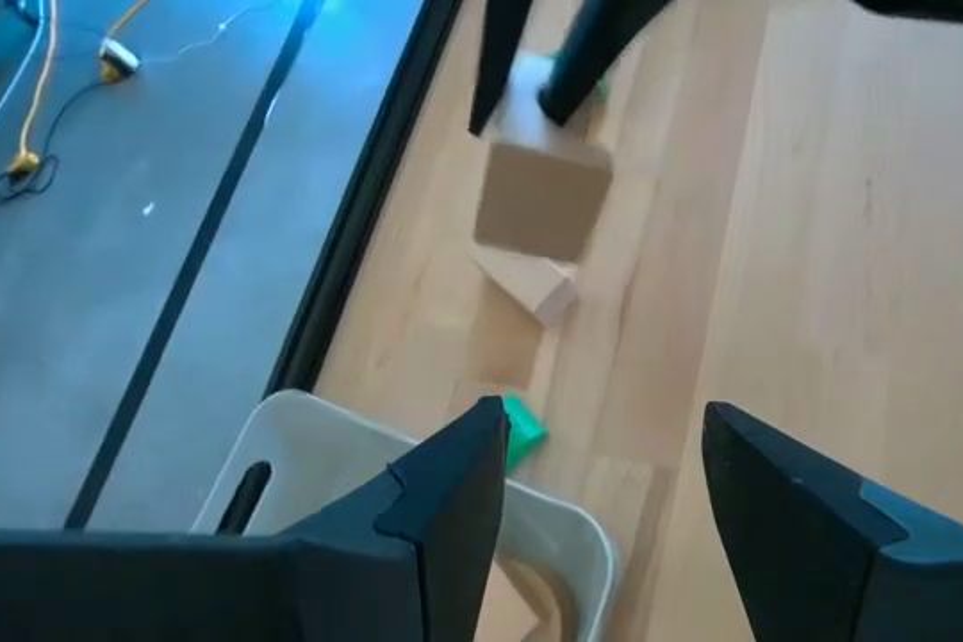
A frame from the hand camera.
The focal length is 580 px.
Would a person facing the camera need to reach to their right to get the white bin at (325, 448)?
yes

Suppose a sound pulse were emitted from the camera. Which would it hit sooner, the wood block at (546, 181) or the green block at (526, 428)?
the wood block

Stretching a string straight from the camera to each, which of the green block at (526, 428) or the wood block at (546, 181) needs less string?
the wood block

